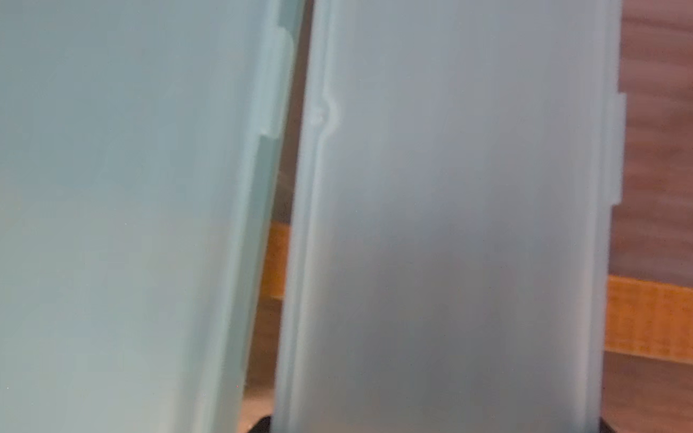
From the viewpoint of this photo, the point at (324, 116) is 0.09 meters away.
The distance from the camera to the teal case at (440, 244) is 0.08 meters.
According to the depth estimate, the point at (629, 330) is 0.09 meters from the camera.
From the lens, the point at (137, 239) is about 0.10 meters away.
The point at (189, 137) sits 0.10 meters from the camera.
